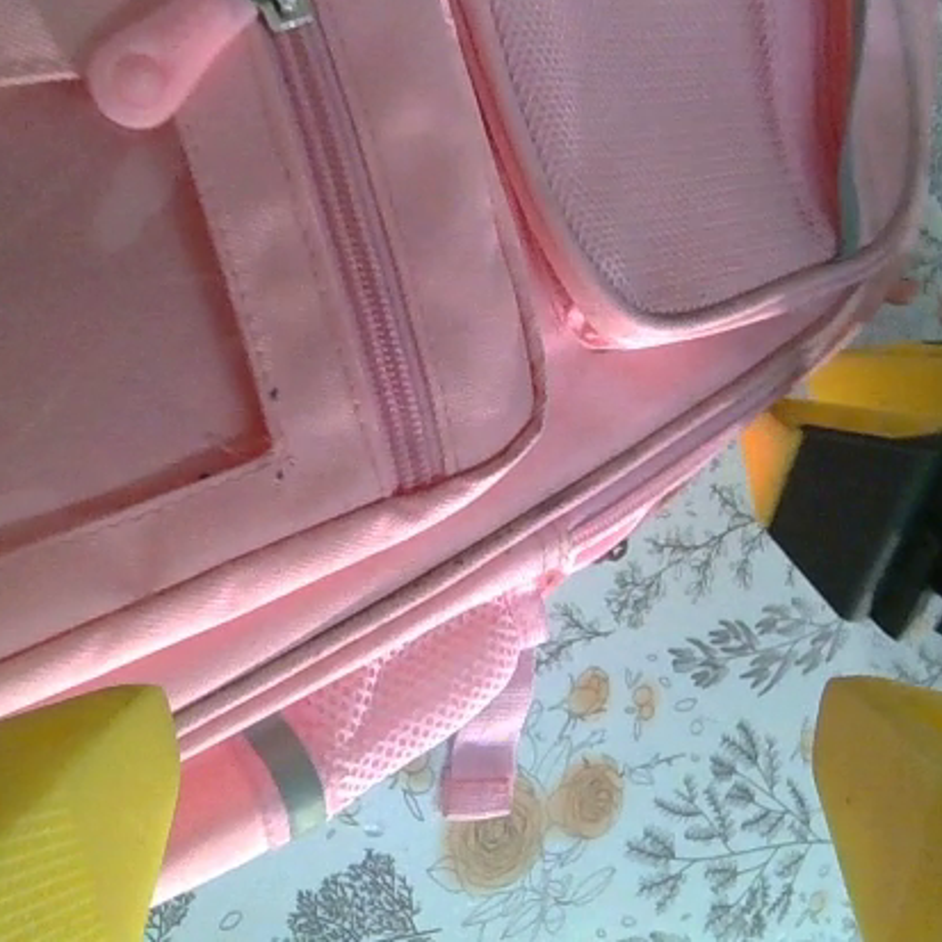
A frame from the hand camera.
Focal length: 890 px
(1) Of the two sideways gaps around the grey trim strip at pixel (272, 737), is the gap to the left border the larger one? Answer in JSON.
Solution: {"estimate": "no"}
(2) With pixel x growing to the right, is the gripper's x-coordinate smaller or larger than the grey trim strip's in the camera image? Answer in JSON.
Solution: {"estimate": "larger"}
